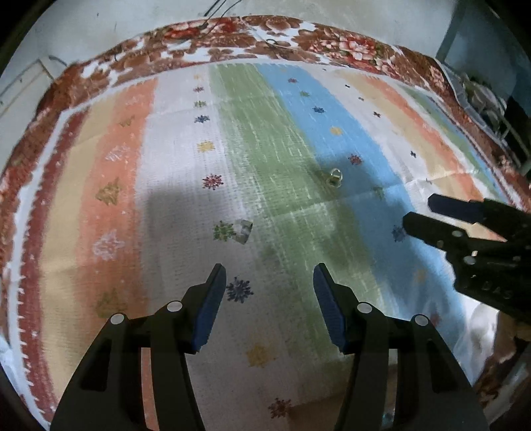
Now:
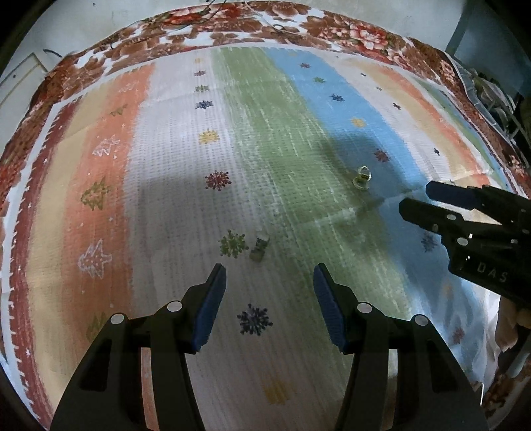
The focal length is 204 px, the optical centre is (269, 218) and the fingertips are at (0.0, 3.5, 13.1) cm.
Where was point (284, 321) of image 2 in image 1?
[264, 292]
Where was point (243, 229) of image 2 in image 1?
[232, 220]
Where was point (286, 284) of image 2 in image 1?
[266, 262]
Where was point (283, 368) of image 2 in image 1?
[262, 333]
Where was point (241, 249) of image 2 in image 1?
[230, 235]
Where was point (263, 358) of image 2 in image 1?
[245, 323]
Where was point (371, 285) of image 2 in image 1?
[340, 266]
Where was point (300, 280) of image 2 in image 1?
[277, 259]
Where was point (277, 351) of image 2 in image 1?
[258, 318]
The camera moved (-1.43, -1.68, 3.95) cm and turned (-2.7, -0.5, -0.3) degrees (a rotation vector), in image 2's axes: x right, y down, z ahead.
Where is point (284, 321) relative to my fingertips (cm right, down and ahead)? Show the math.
Same point in image 1: (264, 292)
Lens distortion: too large to triangulate
Estimated depth: about 13.1 cm
Right of the camera: about 1.1 cm
Down from the camera: about 7.2 cm
From the fingertips = (right, down, depth) - fingertips = (1.1, 7.2, 13.1) - (0.0, 3.5, 13.1) = (1.1, 3.7, 0.0) cm
Would the fingertips close on that exact spot? no
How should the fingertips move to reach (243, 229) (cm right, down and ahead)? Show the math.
Same point in image 1: (232, 220)
Lens distortion: small
With the camera's turn undone = (232, 220) rotated by (2.7, 0.5, 0.3) degrees = (234, 210)
Disparity in y = 210 - 229 = -19 px
Pixels from centre = 210 - 218 = -8 px
Depth = (focal length * move down - pixels from centre * move ahead) / disparity = (204 * (-1.68) - (-8) * 3.95) / (-19) = (-342.72 - (-31.6)) / (-19) = -311.12 / (-19) = 16.4 cm
Right of the camera = (x - centre x) * depth / focal length = (243 - 269) * 16.4 / 204 = -2.1 cm
Down from the camera = (y - centre y) * depth / focal length = (229 - 218) * 16.4 / 204 = 0.9 cm
From the fingertips = (right, down, depth) - fingertips = (-2.1, 0.9, 16.4) - (0.0, 3.5, 13.1) = (-2.1, -2.6, 3.3) cm
Would the fingertips close on that exact spot? no
